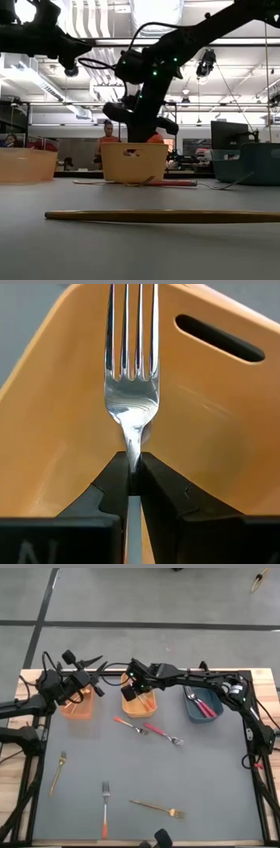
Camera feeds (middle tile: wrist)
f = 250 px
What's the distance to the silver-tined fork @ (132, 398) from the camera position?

114 mm.

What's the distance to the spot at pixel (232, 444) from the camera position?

179 mm.

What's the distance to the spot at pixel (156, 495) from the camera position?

82 mm.

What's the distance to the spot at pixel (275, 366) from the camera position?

127 mm.

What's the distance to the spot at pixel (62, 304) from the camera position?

111 mm.

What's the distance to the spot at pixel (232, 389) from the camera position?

159 mm.

